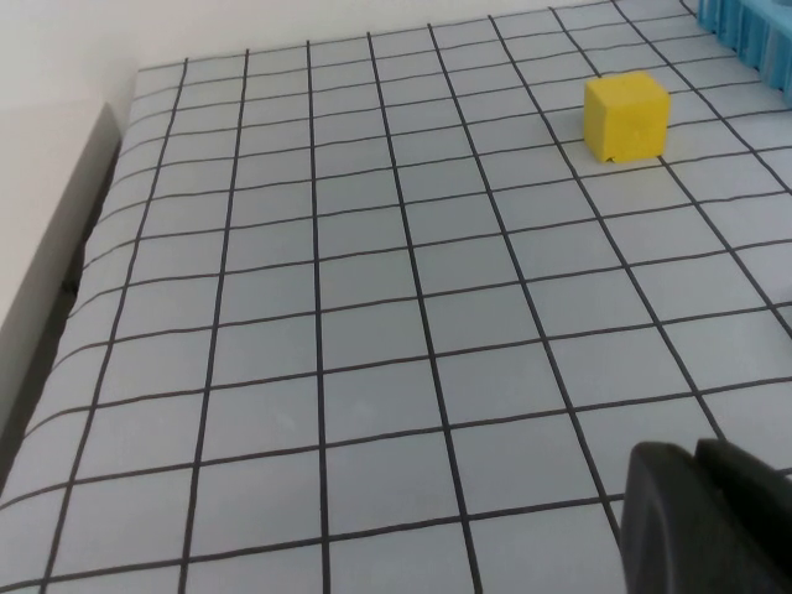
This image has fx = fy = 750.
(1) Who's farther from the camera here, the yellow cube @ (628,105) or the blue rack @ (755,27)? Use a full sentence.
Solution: As for the yellow cube @ (628,105) and the blue rack @ (755,27), the farther away is the blue rack.
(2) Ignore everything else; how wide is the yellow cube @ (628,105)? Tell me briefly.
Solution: The yellow cube @ (628,105) measures 4.8 centimetres across.
